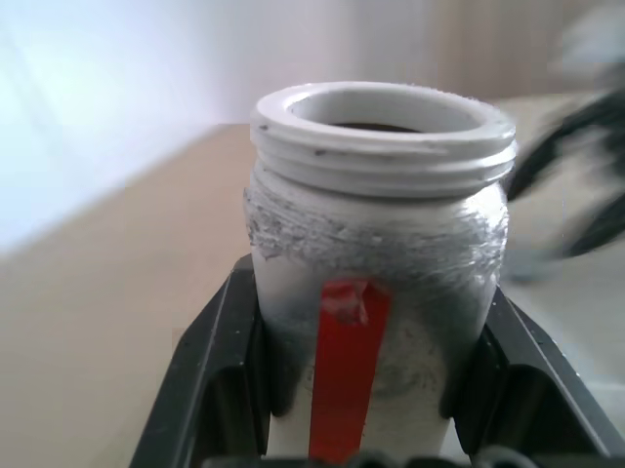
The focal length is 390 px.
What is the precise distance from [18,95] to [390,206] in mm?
627

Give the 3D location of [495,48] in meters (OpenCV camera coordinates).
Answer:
(0.409, -0.416, 0.846)

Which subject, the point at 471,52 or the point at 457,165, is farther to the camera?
the point at 471,52

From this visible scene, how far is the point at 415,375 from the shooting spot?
6.2 centimetres

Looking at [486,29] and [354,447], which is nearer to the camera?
[354,447]

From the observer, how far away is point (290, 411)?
0.233 ft

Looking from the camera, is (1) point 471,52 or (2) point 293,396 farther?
(1) point 471,52

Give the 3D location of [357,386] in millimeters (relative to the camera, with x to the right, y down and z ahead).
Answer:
(7, 25, 61)

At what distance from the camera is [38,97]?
52.3 centimetres

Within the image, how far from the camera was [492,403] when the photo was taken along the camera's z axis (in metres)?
0.06

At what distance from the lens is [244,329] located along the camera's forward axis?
0.06m

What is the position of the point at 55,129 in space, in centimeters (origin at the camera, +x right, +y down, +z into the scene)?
(-37.3, -15.2, 54.7)

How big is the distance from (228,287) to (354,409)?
0.03 meters

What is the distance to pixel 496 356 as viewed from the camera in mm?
62

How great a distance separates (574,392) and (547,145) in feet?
0.82

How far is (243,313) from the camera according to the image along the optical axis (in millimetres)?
66

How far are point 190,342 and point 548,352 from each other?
5.9 centimetres

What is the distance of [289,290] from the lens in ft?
0.20

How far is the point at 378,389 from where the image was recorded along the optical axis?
2.44 inches

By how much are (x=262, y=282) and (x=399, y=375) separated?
27mm

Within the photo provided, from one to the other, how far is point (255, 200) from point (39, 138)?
0.61 m
